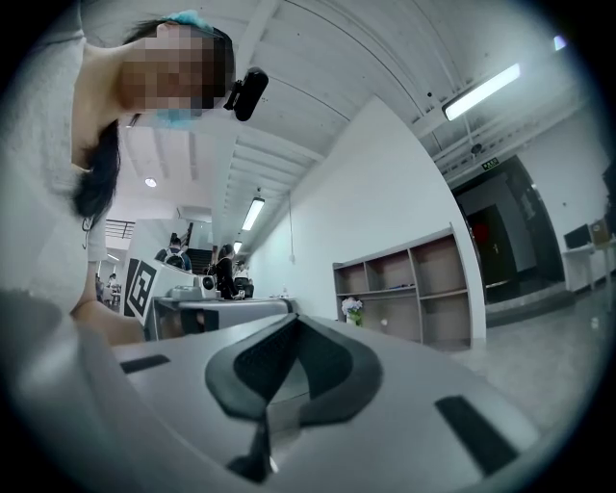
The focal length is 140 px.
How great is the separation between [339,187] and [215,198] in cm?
207.6

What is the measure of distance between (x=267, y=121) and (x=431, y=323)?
7.639 ft

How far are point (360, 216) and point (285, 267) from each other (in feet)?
5.089

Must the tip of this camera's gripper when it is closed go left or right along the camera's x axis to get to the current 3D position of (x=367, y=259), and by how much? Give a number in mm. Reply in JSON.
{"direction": "right", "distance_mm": 419}

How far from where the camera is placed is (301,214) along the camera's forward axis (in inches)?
82.83

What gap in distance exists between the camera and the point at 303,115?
133.9 centimetres

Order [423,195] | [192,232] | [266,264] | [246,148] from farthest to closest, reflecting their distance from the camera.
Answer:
[192,232] → [266,264] → [246,148] → [423,195]

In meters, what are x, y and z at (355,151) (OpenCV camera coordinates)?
(0.508, -0.955, 1.294)

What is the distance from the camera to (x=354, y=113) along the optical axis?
1.300 meters

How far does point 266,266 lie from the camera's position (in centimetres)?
323.3

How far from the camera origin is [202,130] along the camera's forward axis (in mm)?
1148

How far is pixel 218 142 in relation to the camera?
1.342m

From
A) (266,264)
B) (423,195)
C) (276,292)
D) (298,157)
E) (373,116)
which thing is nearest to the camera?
(423,195)

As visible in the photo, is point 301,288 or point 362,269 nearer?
point 362,269

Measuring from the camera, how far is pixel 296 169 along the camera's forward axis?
2143 millimetres

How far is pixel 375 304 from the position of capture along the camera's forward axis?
950 mm

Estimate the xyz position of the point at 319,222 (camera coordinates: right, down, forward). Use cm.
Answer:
(15.9, -26.8, 171.7)

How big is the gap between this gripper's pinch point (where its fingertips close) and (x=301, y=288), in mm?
1841

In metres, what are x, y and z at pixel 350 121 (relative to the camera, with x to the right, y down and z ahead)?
(0.534, -1.463, 1.380)

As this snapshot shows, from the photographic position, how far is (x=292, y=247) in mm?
2246

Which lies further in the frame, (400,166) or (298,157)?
(298,157)

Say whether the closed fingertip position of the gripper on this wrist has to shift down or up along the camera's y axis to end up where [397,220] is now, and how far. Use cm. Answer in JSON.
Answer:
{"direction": "up", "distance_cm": 23.0}

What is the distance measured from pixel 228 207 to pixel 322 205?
2.206 metres

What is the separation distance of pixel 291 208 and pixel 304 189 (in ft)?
1.477

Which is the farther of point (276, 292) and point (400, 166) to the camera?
point (276, 292)

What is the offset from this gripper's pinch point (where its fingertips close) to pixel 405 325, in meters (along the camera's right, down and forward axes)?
(0.635, 0.454, 0.636)

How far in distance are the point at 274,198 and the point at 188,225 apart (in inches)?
180.56
